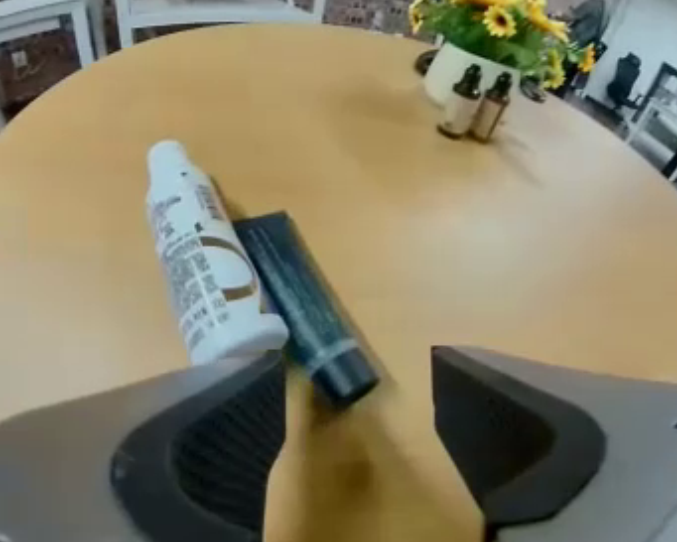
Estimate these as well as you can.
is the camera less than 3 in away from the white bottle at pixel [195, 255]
no
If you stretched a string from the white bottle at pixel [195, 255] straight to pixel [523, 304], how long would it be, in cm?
Straight line: 19.0 cm.
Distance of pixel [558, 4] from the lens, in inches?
It's 96.1 in away.
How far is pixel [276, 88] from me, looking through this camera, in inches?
Somewhere near 11.6 in.
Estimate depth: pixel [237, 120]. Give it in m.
Estimated at 0.244 m.
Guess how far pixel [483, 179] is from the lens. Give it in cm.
Its depth is about 25.5 cm.
